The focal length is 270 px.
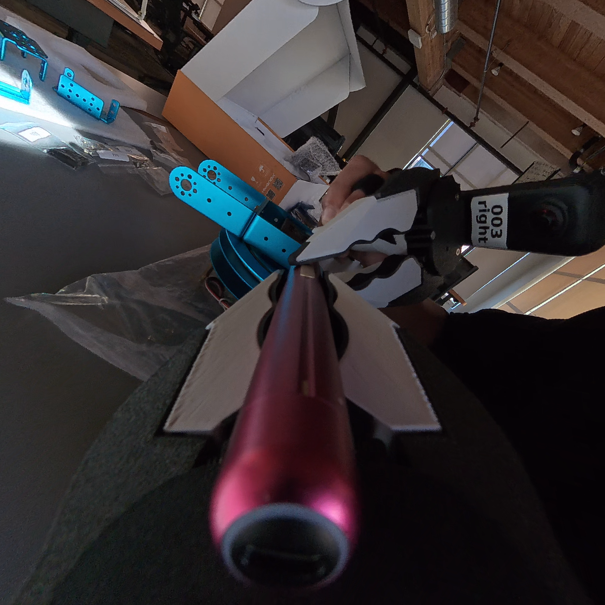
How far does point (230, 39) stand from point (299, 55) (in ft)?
0.669

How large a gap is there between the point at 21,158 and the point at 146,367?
217 millimetres

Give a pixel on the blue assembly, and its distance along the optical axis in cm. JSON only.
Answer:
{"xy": [227, 212], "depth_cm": 20.8}

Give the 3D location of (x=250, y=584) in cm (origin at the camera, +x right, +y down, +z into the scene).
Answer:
(-0.7, 4.1, 4.0)

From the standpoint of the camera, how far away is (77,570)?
4.1 cm

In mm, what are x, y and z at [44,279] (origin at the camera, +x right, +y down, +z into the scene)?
(-166, -15, 174)

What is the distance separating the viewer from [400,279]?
0.185 metres

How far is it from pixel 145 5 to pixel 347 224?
56.84 inches

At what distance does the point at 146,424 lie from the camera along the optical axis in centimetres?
6.4

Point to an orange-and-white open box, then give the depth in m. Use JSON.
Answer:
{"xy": [230, 120], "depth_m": 0.481}

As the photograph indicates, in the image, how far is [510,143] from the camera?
487.3 centimetres

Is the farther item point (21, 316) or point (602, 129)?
point (602, 129)

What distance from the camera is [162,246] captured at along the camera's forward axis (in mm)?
267

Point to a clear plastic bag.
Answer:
[128, 308]

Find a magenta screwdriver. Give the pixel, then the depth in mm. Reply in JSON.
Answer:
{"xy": [299, 376], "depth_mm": 58}

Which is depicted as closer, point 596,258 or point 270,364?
point 270,364

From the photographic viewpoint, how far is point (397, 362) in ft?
0.262

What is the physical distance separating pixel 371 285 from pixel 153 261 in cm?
19.8

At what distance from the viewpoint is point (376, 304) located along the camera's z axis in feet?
0.579

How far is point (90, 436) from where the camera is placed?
0.138 meters

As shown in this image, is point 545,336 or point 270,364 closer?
point 270,364
